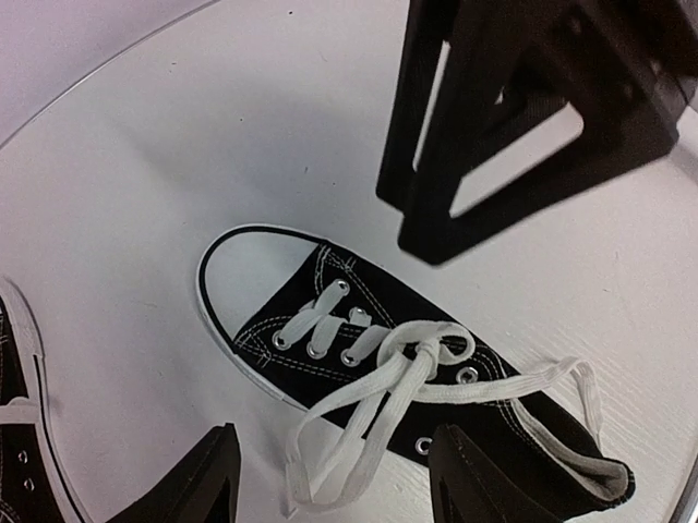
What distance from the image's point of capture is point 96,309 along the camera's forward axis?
0.215 meters

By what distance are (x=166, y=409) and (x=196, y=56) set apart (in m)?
0.351

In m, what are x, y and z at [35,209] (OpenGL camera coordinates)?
(-0.276, 0.041, -0.257)

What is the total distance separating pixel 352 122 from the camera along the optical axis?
0.289 m

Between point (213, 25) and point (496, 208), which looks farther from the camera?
point (213, 25)

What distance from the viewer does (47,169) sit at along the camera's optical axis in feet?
0.916

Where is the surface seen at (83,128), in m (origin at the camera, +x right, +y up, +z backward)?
(-0.262, 0.130, -0.303)

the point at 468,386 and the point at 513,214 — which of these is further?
the point at 468,386

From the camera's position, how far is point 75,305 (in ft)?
0.709

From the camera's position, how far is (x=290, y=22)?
0.374 meters

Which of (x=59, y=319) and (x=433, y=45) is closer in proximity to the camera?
(x=433, y=45)

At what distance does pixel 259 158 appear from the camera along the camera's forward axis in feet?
0.893

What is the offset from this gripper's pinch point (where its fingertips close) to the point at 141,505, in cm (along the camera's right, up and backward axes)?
(-3.8, 0.4, 4.1)

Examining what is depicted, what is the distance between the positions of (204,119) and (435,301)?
0.242 metres

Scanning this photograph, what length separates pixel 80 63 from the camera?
0.361 meters

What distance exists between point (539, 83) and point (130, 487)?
27.9 centimetres

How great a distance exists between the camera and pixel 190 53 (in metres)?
0.351

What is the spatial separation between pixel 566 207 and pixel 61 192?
0.425 meters

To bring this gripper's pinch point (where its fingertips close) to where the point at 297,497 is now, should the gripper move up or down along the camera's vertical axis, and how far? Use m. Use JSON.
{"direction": "down", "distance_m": 0.077}

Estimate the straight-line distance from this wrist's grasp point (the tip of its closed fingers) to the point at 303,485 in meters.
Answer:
0.106

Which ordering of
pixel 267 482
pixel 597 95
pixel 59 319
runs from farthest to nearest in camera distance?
1. pixel 59 319
2. pixel 267 482
3. pixel 597 95

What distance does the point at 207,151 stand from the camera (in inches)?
10.90

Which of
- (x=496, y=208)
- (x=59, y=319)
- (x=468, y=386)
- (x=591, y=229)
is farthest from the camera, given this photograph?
(x=591, y=229)

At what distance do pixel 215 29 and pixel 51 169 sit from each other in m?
0.247

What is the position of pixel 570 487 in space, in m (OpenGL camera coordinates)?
(0.105, -0.106, -0.123)

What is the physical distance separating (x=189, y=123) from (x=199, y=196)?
0.087m

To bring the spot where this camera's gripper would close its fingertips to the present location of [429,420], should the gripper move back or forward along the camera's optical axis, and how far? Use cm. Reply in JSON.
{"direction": "forward", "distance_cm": 5.8}
